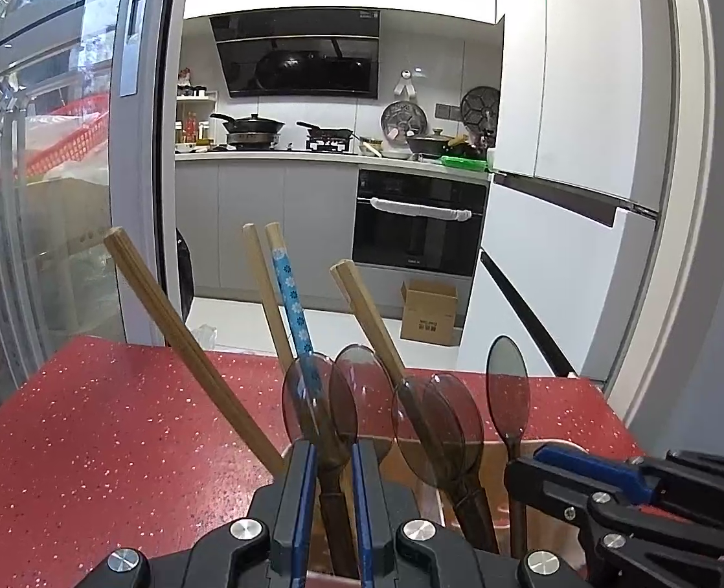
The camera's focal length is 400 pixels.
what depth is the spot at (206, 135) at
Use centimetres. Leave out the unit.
217.1
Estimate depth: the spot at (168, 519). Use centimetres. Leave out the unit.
24.0
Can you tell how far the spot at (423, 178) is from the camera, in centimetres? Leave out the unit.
177.4
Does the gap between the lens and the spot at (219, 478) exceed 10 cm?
yes
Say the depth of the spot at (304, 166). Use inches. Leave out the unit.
70.7
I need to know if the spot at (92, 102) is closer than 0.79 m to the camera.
yes
